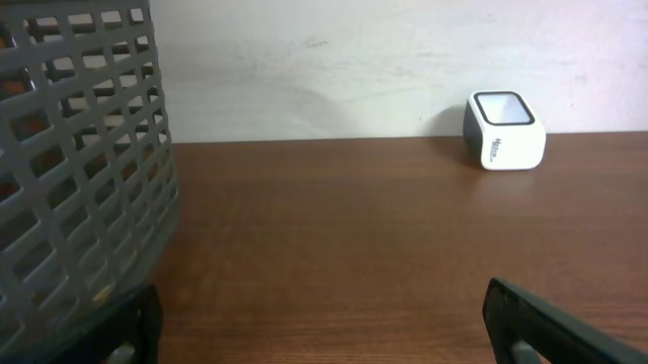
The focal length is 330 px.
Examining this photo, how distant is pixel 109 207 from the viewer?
25.2 centimetres

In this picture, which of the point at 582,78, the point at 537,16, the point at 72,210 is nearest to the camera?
the point at 72,210

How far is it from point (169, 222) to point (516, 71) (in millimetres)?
584

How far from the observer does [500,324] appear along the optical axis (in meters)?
0.083

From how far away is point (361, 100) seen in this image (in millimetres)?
591

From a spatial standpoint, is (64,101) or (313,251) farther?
(313,251)

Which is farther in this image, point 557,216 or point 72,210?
point 557,216

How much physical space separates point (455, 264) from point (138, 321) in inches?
12.20

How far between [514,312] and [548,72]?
621 millimetres

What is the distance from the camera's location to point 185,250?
1.217ft

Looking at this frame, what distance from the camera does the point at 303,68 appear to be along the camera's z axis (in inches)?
22.30

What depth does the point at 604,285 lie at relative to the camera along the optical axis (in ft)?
0.988

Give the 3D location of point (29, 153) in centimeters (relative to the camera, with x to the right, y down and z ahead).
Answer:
(-16.5, -1.6, 18.1)

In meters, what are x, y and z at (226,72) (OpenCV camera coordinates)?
(-0.173, -0.194, 0.574)

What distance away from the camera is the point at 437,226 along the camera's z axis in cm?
38.8

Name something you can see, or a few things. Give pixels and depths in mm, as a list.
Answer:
- scanner (503, 130): 471 mm
- basket (70, 173): 211 mm

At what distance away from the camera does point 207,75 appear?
0.579m

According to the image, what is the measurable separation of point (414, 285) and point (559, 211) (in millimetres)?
230
